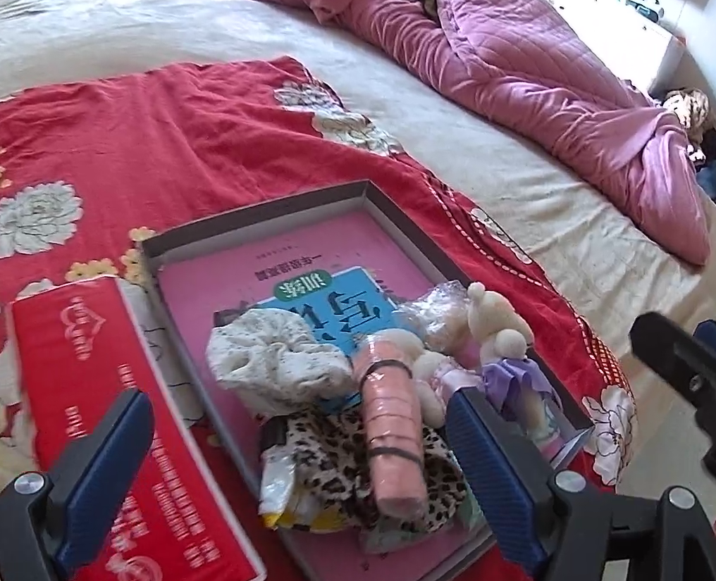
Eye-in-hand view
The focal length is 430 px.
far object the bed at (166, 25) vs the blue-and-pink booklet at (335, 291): The bed
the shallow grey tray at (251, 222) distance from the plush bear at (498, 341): 22.0 centimeters
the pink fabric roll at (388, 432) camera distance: 19.4 centimeters
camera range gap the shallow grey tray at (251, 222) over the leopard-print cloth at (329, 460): 14.9 centimeters
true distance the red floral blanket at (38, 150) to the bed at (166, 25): 51.6 centimeters
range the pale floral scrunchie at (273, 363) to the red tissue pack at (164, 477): 9.1 centimeters
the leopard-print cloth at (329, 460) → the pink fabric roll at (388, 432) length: 3.5 centimeters
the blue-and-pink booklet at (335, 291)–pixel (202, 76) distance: 43.0 centimeters
